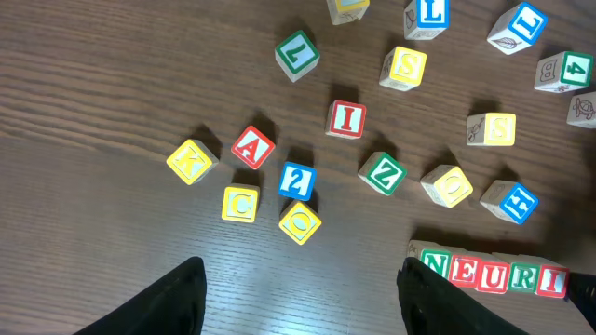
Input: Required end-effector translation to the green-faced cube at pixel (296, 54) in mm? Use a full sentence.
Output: Along the gripper's own axes, the green-faced cube at pixel (296, 54) is offset from the fingertips by 3 millimeters to the left, 45 millimeters up and 214 millimeters forward.
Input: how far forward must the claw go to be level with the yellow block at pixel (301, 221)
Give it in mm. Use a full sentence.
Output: Measured along the approach axis, the fingertips are short of the yellow block at pixel (301, 221) by 156 millimeters.
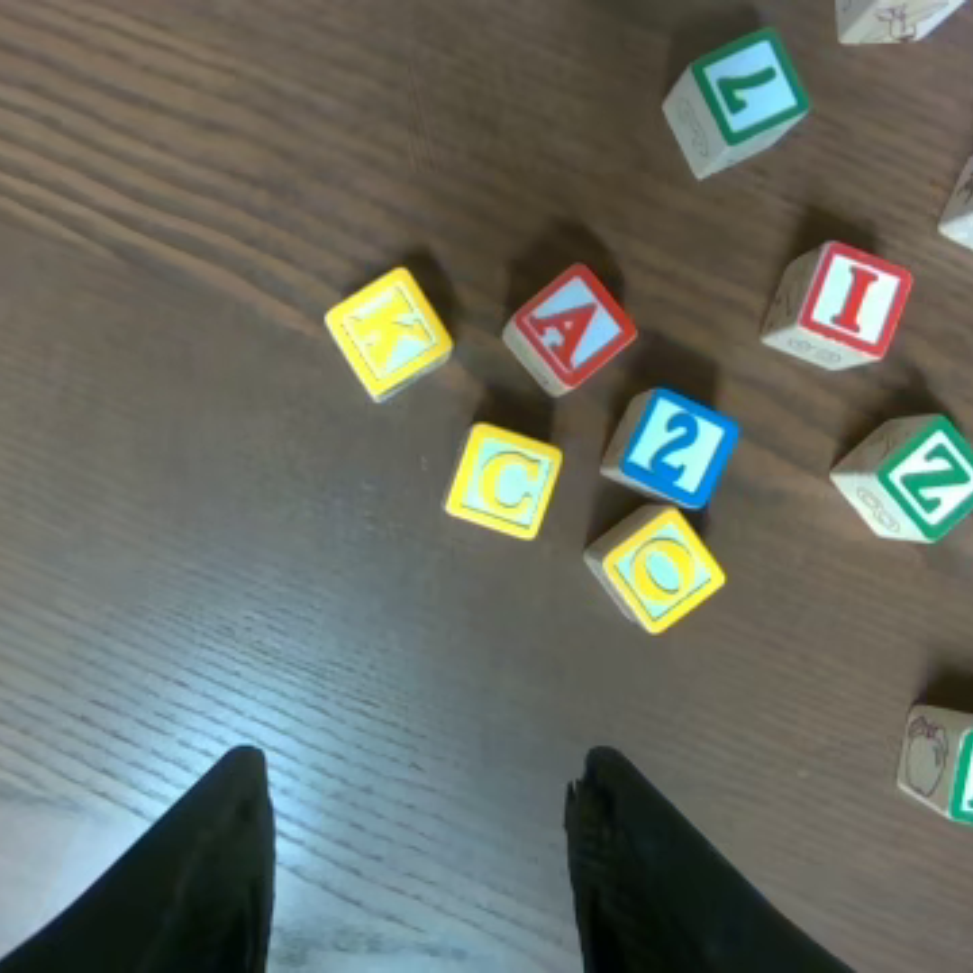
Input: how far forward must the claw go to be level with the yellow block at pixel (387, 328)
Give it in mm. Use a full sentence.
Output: Measured along the approach axis, the fingertips are short of the yellow block at pixel (387, 328) by 194 millimeters.
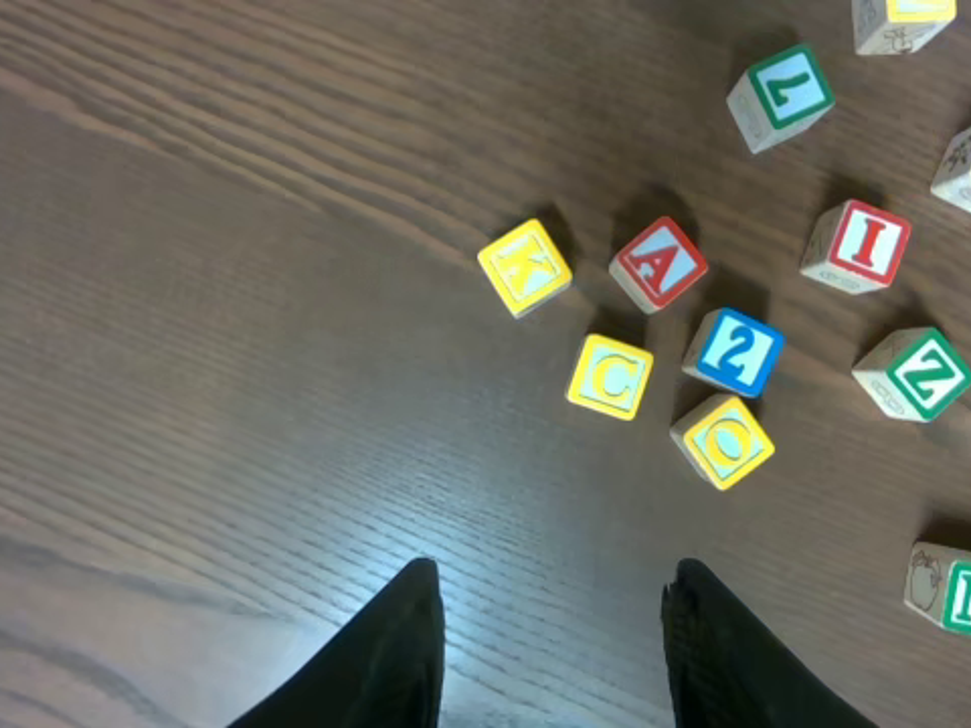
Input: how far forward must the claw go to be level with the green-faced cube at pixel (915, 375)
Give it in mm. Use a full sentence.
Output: Measured along the approach axis, the fingertips are short of the green-faced cube at pixel (915, 375) by 177 millimeters.
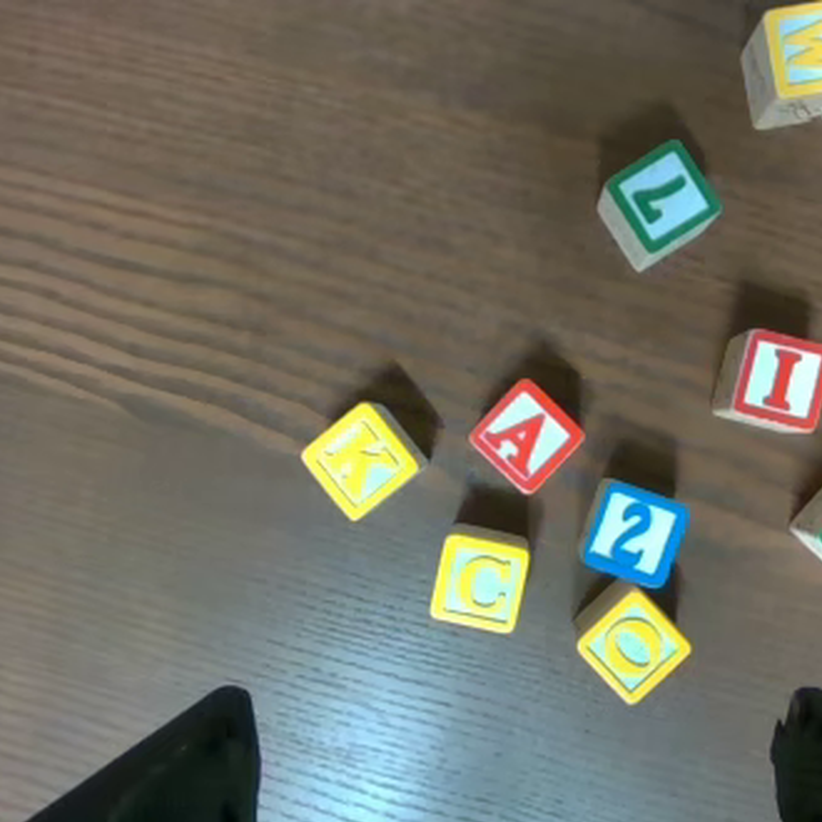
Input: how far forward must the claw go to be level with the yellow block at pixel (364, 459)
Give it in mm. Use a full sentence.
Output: Measured along the approach axis, the fingertips are short of the yellow block at pixel (364, 459) by 176 millimeters.
